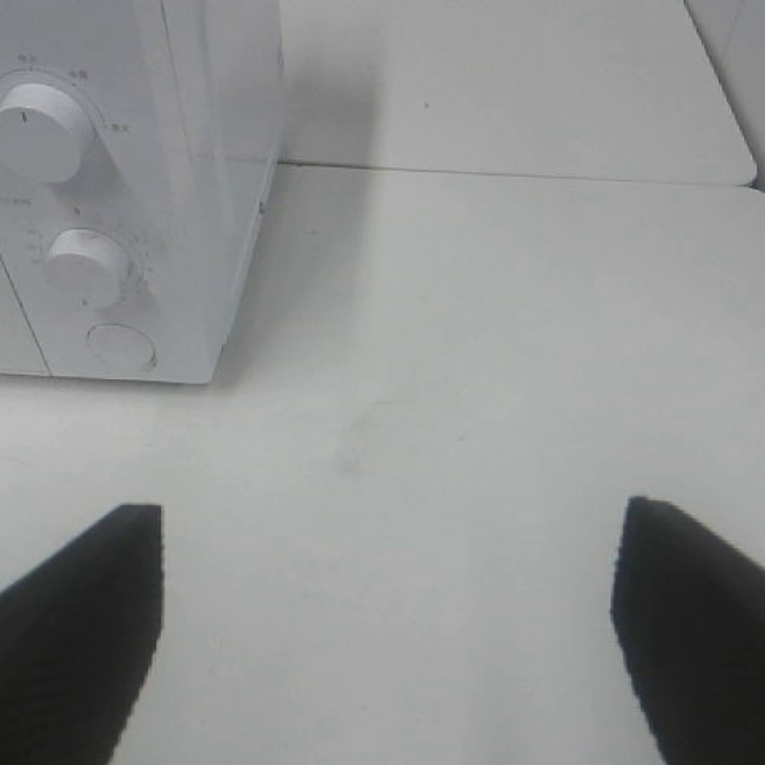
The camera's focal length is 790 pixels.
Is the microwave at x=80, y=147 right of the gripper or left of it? Left.
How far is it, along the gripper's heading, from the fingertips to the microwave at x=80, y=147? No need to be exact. About 23 centimeters.
